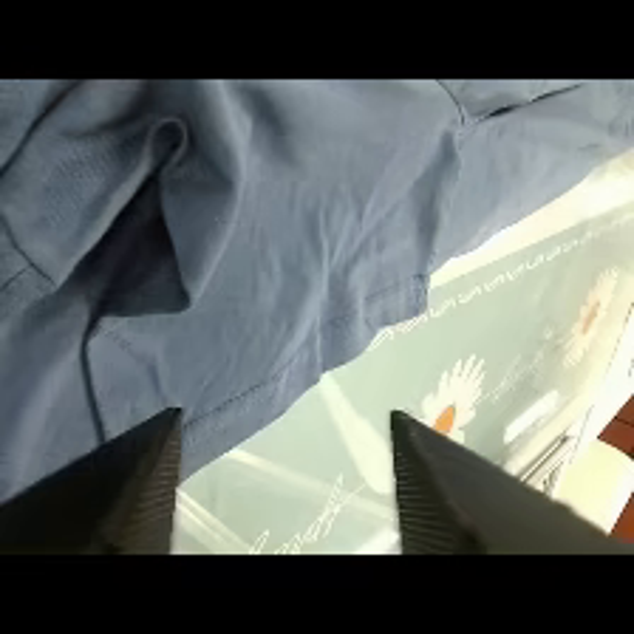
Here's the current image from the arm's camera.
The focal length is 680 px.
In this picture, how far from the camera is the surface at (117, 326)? approx. 222 mm
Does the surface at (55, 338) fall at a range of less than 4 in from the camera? no
